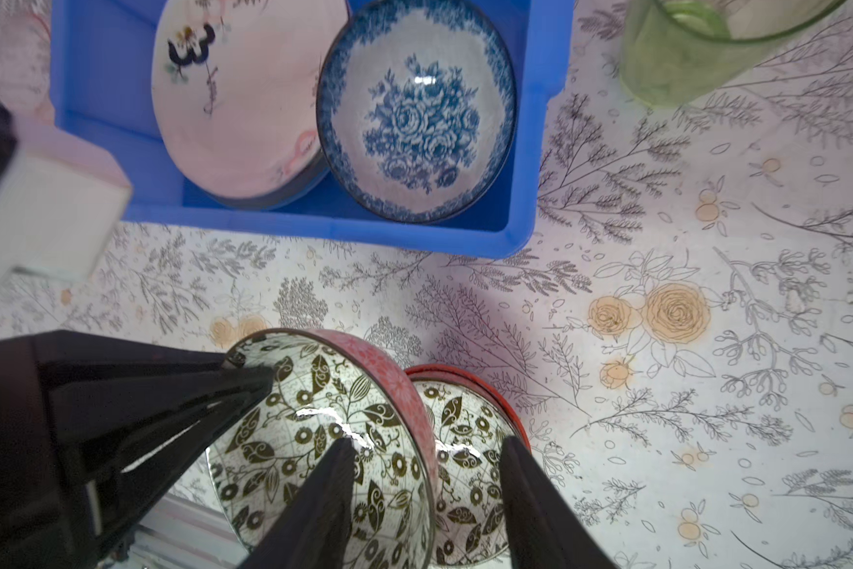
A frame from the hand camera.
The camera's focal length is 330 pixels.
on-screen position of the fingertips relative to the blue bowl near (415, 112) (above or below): below
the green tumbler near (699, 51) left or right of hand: right
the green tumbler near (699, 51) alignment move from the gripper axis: right: 12.5 centimetres and up: 10.3 centimetres
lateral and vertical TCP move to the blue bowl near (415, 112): left: 0.5 centimetres and up: 7.6 centimetres
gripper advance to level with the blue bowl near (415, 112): 19.1 centimetres
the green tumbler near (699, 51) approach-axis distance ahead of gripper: 11.2 centimetres
